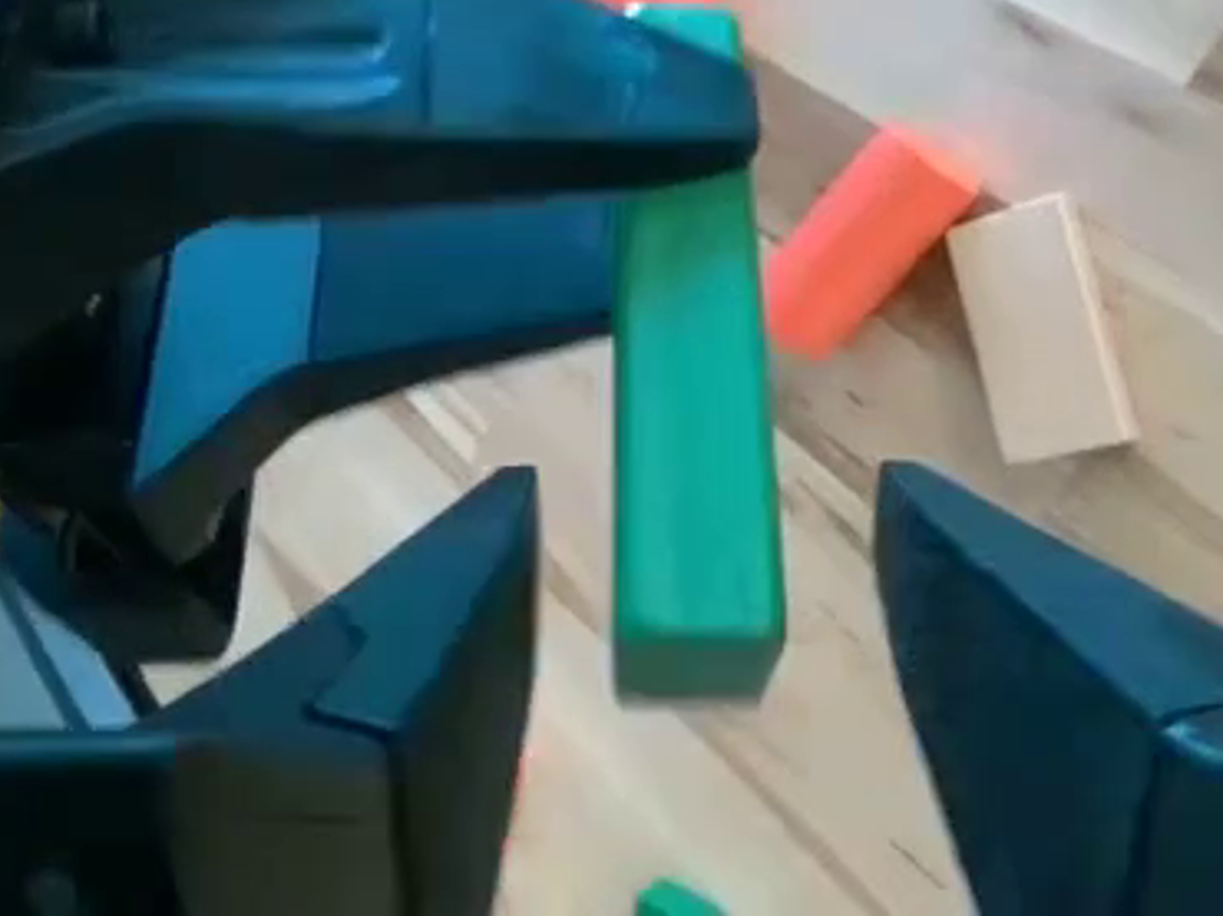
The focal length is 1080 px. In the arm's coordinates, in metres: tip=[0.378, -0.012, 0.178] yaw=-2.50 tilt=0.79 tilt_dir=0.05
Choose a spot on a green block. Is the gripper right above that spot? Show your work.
Green block: pixel (699, 514)
Spot straight below the gripper: (719, 506)
Gap right in the picture ~ 0.006 m
Gap up in the picture ~ 0.000 m
Picture right, in the arm's axes = (cos(yaw), sin(yaw)) = (cos(-2.50), sin(-2.50)) = (-0.801, -0.598)
Picture up, in the arm's axes = (-sin(yaw), cos(yaw)) = (0.598, -0.801)
Move = gap right * picture right + gap up * picture up = 0.006 * (-0.801, -0.598) + 0.000 * (0.598, -0.801) = (-0.005, -0.004) m
Goal = tip + move = (0.378, -0.012) + (-0.005, -0.004) = (0.373, -0.016) m
Distance to move = sqrt((-0.005)**2 + (-0.004)**2) = 0.006 m
Lined up (within 0.02 m)? 0.006 < 0.02, so yes
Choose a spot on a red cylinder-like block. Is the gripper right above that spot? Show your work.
Red cylinder-like block: pixel (904, 190)
Spot straight below the gripper: (719, 506)
Gap right in the picture ~ -0.056 m (as if seen from straight overhead; perspective puts the point's pixel right of the landing spot)
Gap up in the picture ~ 0.060 m
Picture right, in the arm's axes = (cos(yaw), sin(yaw)) = (cos(-2.50), sin(-2.50)) = (-0.801, -0.598)
Picture up, in the arm's axes = (-sin(yaw), cos(yaw)) = (0.598, -0.801)
Move = gap right * picture right + gap up * picture up = -0.056 * (-0.801, -0.598) + 0.060 * (0.598, -0.801) = (0.081, -0.015) m
Goal = tip + move = (0.378, -0.012) + (0.081, -0.015) = (0.459, -0.027) m
Distance to move = sqrt(0.081**2 + (-0.015)**2) = 0.082 m
Lined up (within 0.02 m)? 0.082 >= 0.02, so no
